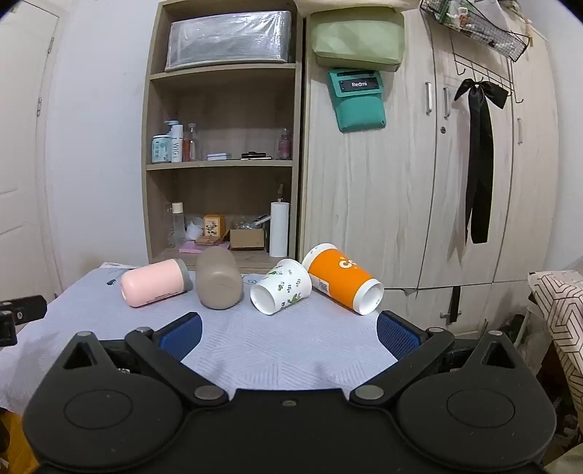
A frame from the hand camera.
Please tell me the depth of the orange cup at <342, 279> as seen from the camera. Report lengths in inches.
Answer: 17 in
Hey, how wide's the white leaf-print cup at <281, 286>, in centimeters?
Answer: 6 cm
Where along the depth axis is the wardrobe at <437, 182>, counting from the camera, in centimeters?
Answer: 70 cm
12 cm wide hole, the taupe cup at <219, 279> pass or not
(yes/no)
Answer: yes
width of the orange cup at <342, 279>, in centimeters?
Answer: 7 cm
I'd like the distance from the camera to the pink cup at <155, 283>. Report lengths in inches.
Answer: 16 in
